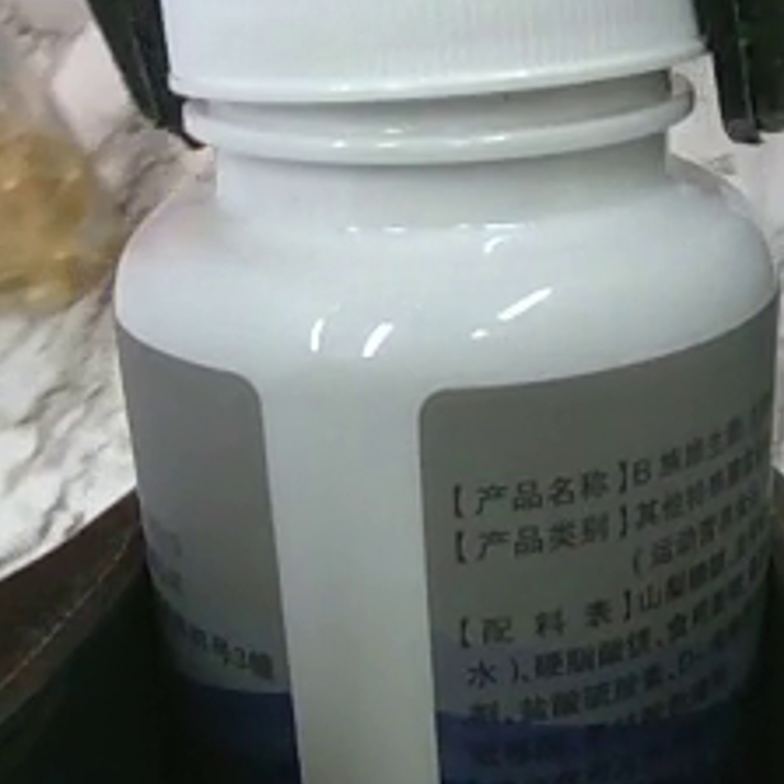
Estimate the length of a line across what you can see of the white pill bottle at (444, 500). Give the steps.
Actual size ≈ 4.5 cm
Edges: (145, 521), (766, 479)
Apparent size = √((766 − 145)² + (521 − 479)²) = 622 px
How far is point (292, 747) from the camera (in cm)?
9.3
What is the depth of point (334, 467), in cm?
8.5
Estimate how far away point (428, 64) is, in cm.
8.2
